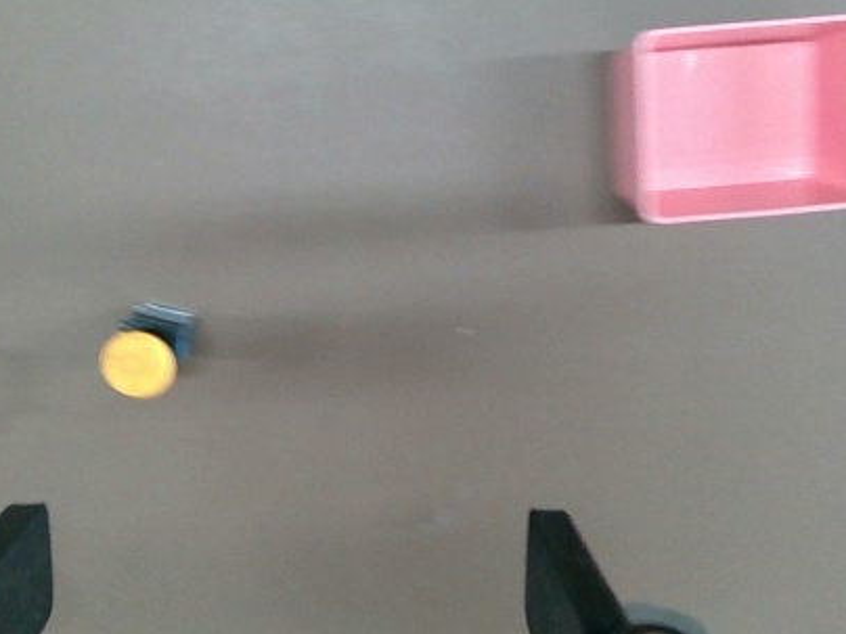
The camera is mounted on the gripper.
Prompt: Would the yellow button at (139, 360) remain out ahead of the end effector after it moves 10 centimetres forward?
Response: Yes.

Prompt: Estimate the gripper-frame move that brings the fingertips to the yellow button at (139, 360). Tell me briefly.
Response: It's 10.7 centimetres left, 4.6 centimetres down and 29.5 centimetres forward.

